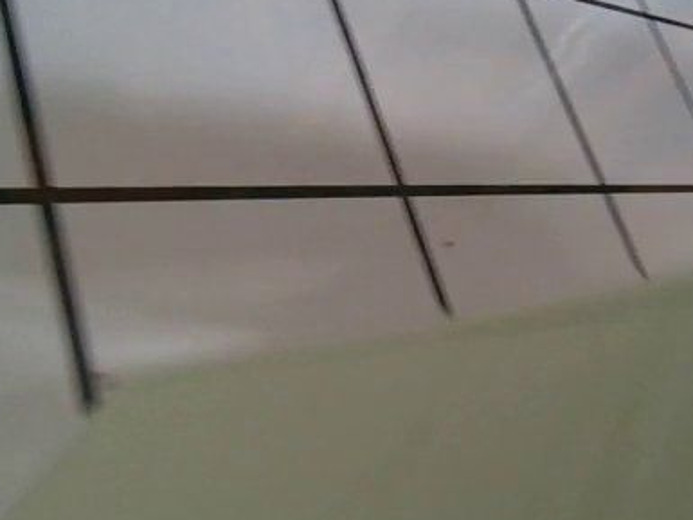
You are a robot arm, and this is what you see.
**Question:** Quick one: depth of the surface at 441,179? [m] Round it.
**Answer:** Estimated at 0.23 m.

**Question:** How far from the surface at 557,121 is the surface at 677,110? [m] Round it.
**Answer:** Best guess: 0.10 m.

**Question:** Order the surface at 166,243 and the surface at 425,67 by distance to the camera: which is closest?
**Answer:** The nearer one is the surface at 166,243.

